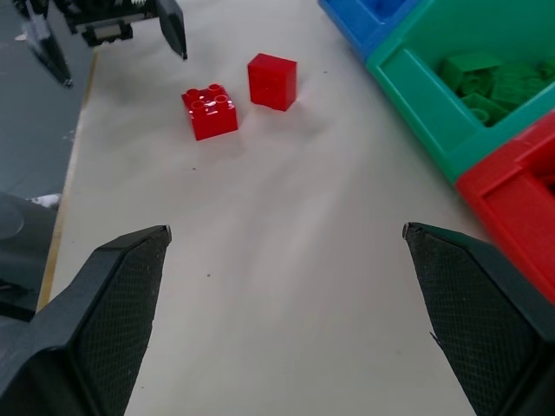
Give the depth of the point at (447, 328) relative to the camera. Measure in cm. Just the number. 7.9
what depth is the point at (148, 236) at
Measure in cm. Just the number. 8.7
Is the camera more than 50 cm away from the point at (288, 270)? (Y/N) N.
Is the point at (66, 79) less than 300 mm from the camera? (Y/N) Y.
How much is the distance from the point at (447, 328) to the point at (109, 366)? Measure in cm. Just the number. 7.3
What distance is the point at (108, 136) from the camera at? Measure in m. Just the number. 0.259
